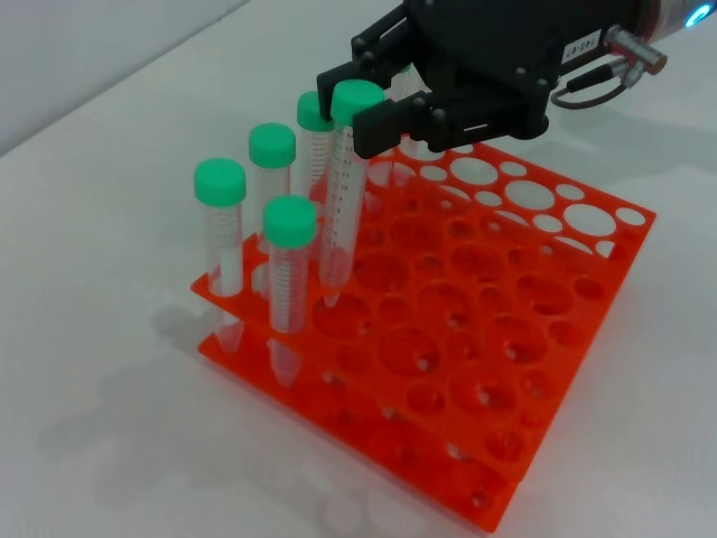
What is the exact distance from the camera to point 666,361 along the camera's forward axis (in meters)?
0.383

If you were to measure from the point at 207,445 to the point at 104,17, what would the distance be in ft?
1.111

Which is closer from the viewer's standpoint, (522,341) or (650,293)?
(522,341)

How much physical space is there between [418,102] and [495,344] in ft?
0.398

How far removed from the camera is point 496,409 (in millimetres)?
293

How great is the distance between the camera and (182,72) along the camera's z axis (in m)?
0.549

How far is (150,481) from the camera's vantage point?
0.297 metres

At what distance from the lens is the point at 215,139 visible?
1.606 ft

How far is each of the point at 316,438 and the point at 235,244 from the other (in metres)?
0.100

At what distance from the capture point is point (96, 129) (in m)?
0.481

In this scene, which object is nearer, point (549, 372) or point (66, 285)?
point (549, 372)

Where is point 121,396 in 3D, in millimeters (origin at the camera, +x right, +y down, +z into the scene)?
(-109, 59, 328)

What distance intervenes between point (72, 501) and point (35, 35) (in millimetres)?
312

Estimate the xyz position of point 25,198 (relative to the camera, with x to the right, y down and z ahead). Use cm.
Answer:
(-20.0, -4.5, 42.4)

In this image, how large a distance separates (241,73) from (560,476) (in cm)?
39.7

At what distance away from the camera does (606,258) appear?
14.62 inches

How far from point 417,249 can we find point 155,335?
144 millimetres

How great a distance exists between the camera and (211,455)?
1.012 ft

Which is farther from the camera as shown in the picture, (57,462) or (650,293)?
(650,293)

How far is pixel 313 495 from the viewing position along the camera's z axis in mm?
299

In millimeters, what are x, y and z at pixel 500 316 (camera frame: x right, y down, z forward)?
(72, 21, 327)
